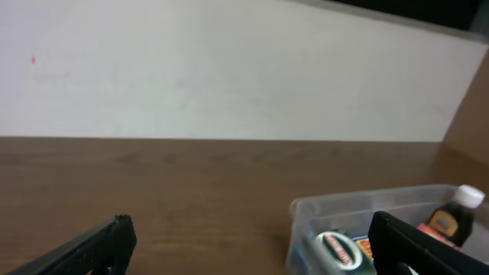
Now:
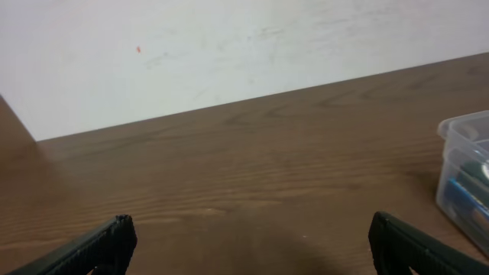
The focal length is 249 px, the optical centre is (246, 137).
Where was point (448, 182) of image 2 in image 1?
[294, 249]
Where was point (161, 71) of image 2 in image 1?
[53, 88]
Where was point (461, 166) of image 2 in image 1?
[302, 238]
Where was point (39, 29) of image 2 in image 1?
out of view
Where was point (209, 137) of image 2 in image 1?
[94, 173]
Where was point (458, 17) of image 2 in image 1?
[328, 111]
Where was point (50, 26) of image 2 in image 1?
out of view
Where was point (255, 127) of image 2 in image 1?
[148, 170]
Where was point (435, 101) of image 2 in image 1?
[304, 173]
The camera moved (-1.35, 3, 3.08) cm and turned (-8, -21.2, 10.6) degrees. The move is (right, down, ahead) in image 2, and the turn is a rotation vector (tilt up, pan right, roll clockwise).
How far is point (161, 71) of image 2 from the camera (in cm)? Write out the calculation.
In image 1: (53, 88)
Lens distortion: small
With the camera's turn undone = (53, 88) rotated by (8, 21.2, -10.6) degrees = (161, 87)
Parallax in y = 87 − 71 = 16 px
Pixels from centre = 87 − 137 = -50 px
Depth = (focal length × move down − pixels from centre × move ahead) / parallax = (249 × 3 − (-50) × 3.08) / 16 = (747 − (-154)) / 16 = 901 / 16 = 56.3 cm
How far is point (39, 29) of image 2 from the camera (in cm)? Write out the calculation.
In image 1: out of view, so can't triangulate
Estimated depth ≈ 51.6 cm
